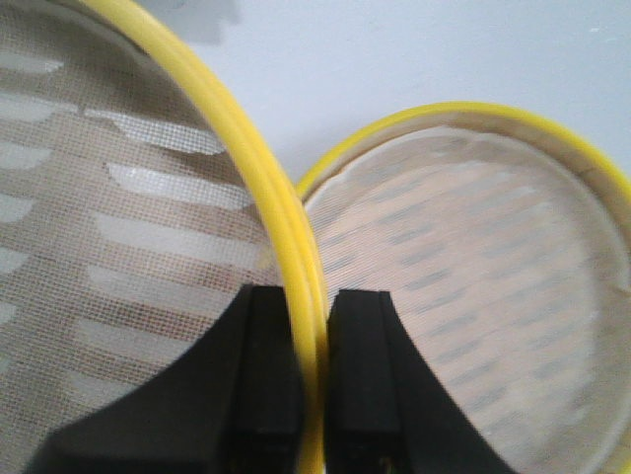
Question: Give me the range from the camera to point (479, 187). In cm, please. Answer in JSON.
Answer: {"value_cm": 28.9}

Question: what's the real distance point (549, 124) to point (215, 163)
In cm, please. Answer in JSON.
Answer: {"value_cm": 21.0}

Question: ok so point (549, 124) and point (72, 96), which one is further away from the camera in this shot
Answer in JSON.
Answer: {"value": "point (549, 124)"}

Question: What's the distance to point (113, 285) from the camera position? In cm, please. Answer in JSON.
Answer: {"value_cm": 15.4}

Question: Is distance camera to point (514, 349) smaller than 10 centimetres? Answer in JSON.
Answer: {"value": false}

Question: Tell me how far into the scene point (215, 163) sits, measured from the camera. In cm, please. Answer in JSON.
Answer: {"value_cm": 14.8}

Question: Is the gap between the camera and point (33, 51) smaller than 7 centimetres? Answer in JSON.
Answer: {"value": false}

